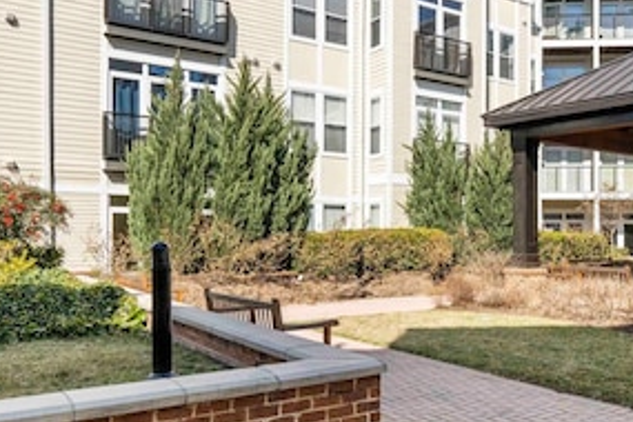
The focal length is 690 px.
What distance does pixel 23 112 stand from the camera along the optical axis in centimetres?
1792

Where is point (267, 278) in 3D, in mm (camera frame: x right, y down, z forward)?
(-950, 1483, 15774)

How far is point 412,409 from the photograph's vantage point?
6.18 m

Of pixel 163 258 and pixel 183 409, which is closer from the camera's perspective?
pixel 183 409

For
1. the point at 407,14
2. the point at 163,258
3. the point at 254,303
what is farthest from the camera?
the point at 407,14

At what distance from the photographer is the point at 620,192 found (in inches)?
1086

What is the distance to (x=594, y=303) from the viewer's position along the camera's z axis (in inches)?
433

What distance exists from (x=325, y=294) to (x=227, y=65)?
26.9 feet

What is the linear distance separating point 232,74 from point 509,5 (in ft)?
40.2

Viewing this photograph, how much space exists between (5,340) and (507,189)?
14.3m

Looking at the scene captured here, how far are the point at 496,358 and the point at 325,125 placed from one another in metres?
15.0

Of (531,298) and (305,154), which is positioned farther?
(305,154)

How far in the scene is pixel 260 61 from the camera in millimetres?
21139

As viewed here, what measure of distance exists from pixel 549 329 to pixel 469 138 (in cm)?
1455

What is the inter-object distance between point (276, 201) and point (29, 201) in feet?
16.8

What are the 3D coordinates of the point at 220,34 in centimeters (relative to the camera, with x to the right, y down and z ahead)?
(-245, -487, 2019)

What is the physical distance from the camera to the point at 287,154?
16506 mm

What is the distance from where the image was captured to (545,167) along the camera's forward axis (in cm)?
2862

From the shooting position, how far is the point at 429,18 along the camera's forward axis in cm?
2310

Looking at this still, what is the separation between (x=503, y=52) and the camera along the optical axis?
2633 centimetres

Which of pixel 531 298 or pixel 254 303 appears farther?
pixel 531 298

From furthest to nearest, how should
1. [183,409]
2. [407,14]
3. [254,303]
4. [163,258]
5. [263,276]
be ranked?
[407,14] > [263,276] > [254,303] > [163,258] > [183,409]

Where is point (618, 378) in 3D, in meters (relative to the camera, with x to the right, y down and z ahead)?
(3.14, 1.76, 6.76)
